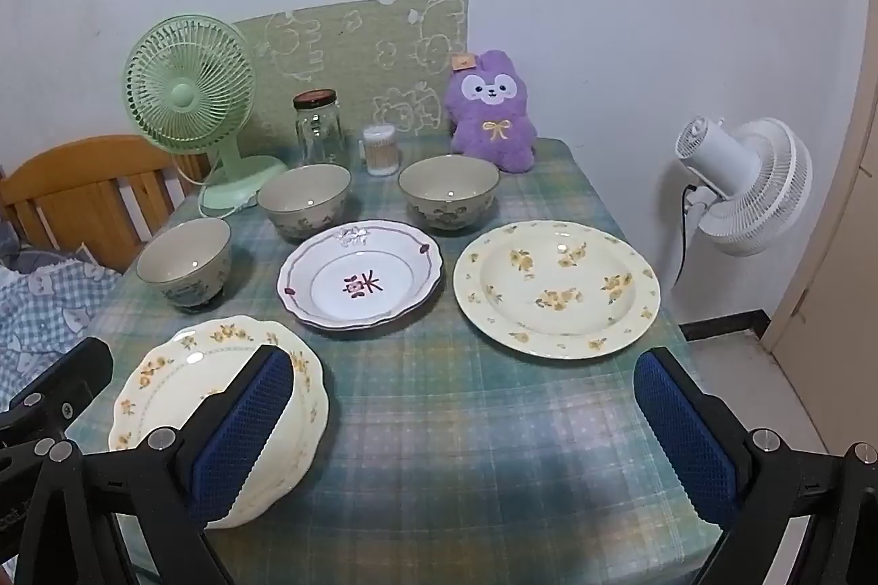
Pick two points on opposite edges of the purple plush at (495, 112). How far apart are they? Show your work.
Real size: about 12.5 cm
Edge pixels: (450, 119), (526, 108)
Size in pixels = sqrt((526 - 450)^2 + (119 - 108)^2) = 77 px
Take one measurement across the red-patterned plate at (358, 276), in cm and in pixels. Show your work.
Real size: about 17.3 cm
Edge pixels: (280, 297), (439, 253)
Size in pixels = sqrt((439 - 280)^2 + (297 - 253)^2) = 165 px
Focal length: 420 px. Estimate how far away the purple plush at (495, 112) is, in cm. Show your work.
Depth = focal length * real size / size in pixels = 420 * 12.5 / 77 = 68.2 cm
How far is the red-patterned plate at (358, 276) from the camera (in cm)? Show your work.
Depth = focal length * real size / size in pixels = 420 * 17.3 / 165 = 44.0 cm
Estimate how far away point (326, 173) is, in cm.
54.5
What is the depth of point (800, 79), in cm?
71.6
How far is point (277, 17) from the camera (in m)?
0.626
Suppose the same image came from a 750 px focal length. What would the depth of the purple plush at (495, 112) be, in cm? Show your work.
Depth = focal length * real size / size in pixels = 750 * 12.5 / 77 = 121.8 cm
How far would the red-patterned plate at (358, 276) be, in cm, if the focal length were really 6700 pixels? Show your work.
Depth = focal length * real size / size in pixels = 6700 * 17.3 / 165 = 702.5 cm
